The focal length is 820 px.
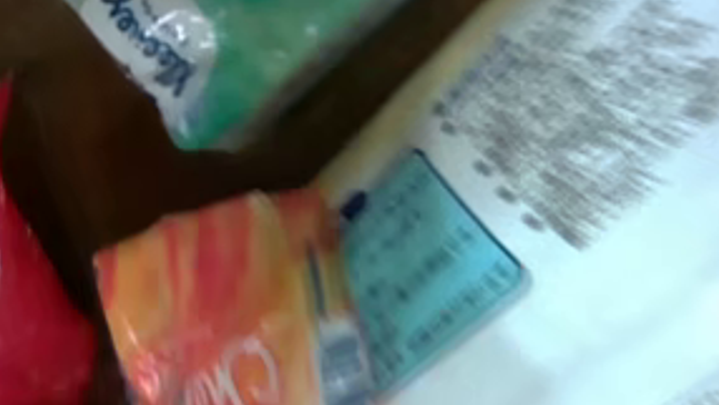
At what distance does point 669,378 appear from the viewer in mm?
145

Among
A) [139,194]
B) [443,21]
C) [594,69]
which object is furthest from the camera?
[139,194]

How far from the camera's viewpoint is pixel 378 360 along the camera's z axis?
0.548ft

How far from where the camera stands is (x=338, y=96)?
0.614ft

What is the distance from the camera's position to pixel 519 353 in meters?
0.15

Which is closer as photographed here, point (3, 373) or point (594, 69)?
point (594, 69)

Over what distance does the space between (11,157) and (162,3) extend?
3.60 inches

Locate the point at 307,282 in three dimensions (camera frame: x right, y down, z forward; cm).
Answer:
(-1.0, 1.5, 15.1)

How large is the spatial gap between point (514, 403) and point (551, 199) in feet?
0.13

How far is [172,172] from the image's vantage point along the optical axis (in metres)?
0.21

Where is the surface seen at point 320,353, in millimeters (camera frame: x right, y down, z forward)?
(-7, 28, 151)

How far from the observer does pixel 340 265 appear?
0.538 ft

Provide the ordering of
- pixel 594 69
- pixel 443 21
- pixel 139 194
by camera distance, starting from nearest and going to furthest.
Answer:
pixel 594 69 → pixel 443 21 → pixel 139 194

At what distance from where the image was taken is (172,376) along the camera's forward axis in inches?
6.30

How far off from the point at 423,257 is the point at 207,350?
4.4 cm

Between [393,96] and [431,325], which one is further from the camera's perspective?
[393,96]

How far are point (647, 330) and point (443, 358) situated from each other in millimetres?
36

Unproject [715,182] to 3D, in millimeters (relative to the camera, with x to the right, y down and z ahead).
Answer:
(53, -2, 138)

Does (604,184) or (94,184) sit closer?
(604,184)

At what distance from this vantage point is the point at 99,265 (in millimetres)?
173

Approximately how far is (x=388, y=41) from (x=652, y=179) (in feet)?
0.21

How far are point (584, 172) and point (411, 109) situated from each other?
34 mm

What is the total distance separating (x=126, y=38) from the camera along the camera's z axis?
0.17 m
